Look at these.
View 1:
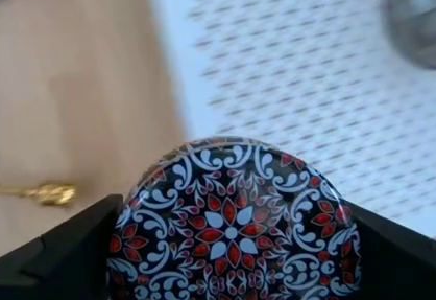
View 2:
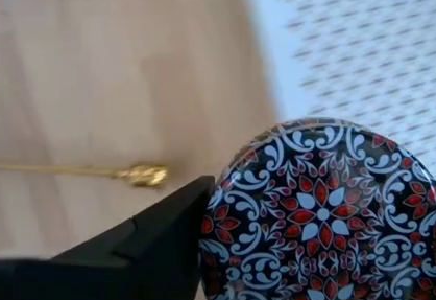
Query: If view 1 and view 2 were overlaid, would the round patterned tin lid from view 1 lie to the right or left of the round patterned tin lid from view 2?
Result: left
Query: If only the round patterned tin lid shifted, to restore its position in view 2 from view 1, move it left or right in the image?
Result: right
